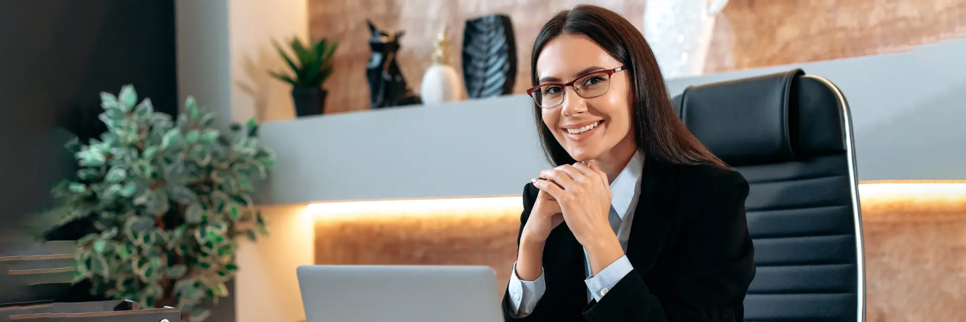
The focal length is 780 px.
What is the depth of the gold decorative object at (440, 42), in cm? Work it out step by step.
Endpoints: (441, 25), (437, 63)
True size ≈ 13.3 cm
Size in the image = √((441 - 437)² + (63 - 25)²) = 38 px
Distance from the camera = focal length · true size / size in the image = 780 · 13.3 / 38 = 273.0 cm
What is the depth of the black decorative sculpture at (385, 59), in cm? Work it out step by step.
Endpoints: (368, 19), (381, 108)
True size ≈ 32.1 cm
Size in the image = √((381 - 368)² + (108 - 19)²) = 90 px
Distance from the camera = focal length · true size / size in the image = 780 · 32.1 / 90 = 278.2 cm
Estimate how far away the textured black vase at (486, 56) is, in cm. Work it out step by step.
Endpoints: (486, 14), (492, 97)
True size ≈ 27.6 cm
Size in the image = √((492 - 486)² + (97 - 14)²) = 83 px
Distance from the camera = focal length · true size / size in the image = 780 · 27.6 / 83 = 259.4 cm
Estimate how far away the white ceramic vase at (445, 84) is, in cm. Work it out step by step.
Endpoints: (420, 87), (464, 87)
True size ≈ 15.0 cm
Size in the image = 464 - 420 = 44 px
Distance from the camera = focal length · true size / size in the image = 780 · 15.0 / 44 = 265.9 cm
